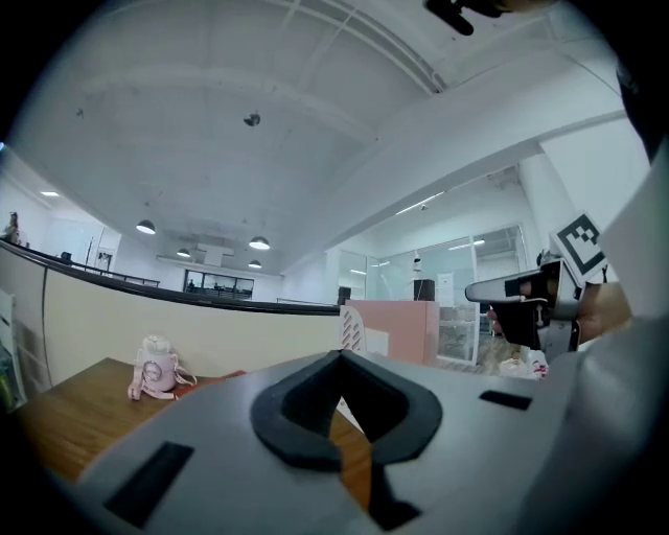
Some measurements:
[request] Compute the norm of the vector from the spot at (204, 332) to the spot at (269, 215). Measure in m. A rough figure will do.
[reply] approximately 4.7 m
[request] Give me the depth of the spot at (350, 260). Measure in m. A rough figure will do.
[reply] approximately 4.2 m
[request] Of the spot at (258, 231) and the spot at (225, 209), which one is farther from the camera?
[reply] the spot at (258, 231)
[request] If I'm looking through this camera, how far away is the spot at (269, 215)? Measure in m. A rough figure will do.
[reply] approximately 4.4 m
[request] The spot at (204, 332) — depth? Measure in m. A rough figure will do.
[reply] approximately 0.4 m
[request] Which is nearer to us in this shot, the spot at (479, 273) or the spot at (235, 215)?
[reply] the spot at (479, 273)
